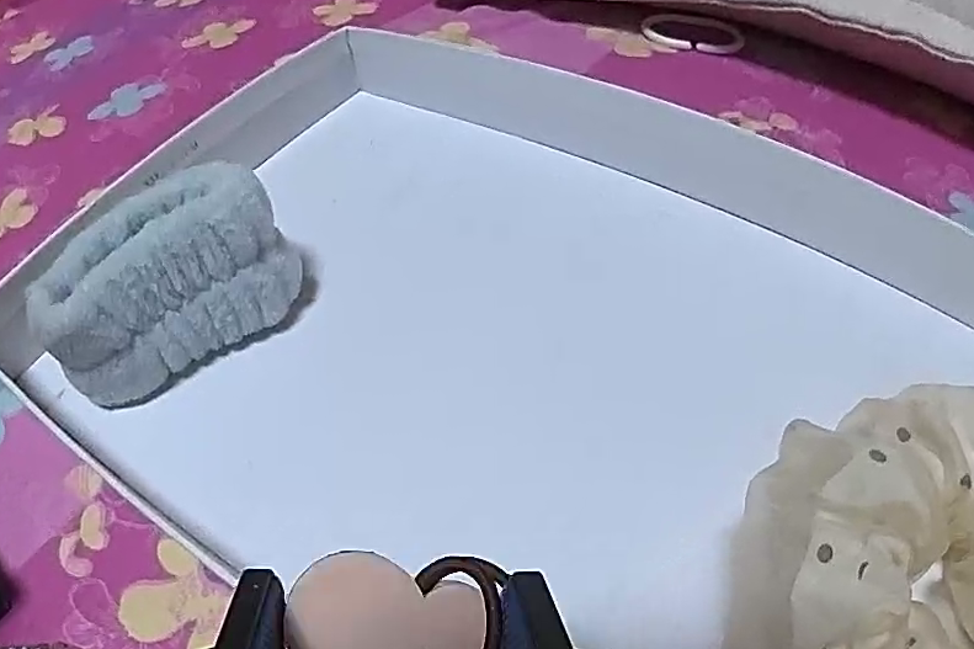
After exchanging the two side halves of this picture, would the left half contain the light-blue fluffy scrunchie at pixel (189, 270)?
no
Suppose the planner mirrors the frame horizontally. Which side, left or right, holds the light-blue fluffy scrunchie at pixel (189, 270)?
right
